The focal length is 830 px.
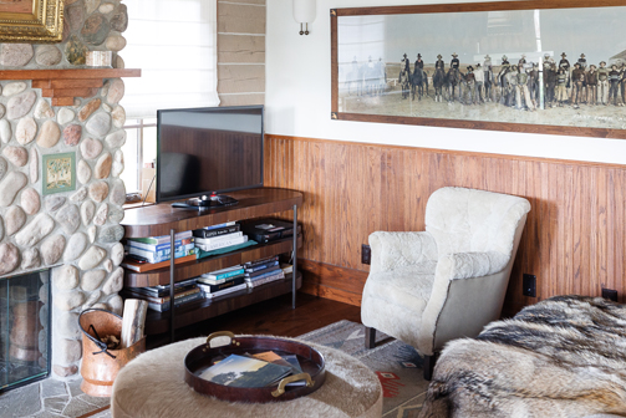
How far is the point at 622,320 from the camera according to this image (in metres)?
3.66

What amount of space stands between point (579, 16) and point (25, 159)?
111 inches

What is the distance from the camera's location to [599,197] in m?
4.28

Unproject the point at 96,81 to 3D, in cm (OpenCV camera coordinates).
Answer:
(-103, -61, 384)

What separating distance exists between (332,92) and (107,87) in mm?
1740

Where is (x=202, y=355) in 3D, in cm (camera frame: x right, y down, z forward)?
(-38, 49, 290)

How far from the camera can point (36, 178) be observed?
12.4 ft

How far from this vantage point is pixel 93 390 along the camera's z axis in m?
3.83

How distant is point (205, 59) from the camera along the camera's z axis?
5.08 m

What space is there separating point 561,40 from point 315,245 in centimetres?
209

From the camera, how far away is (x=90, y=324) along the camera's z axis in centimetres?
394

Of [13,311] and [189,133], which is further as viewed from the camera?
[189,133]

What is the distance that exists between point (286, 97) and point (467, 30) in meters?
1.40

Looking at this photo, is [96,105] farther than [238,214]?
No

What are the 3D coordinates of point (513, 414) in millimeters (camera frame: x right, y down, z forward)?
(671, 682, 2917)

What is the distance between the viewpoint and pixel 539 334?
11.3 ft

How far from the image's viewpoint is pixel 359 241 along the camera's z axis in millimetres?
5314

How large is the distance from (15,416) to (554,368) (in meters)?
2.21

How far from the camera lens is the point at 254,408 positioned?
2511 millimetres

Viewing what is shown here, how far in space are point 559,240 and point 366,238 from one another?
127 cm

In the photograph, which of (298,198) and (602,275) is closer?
(602,275)
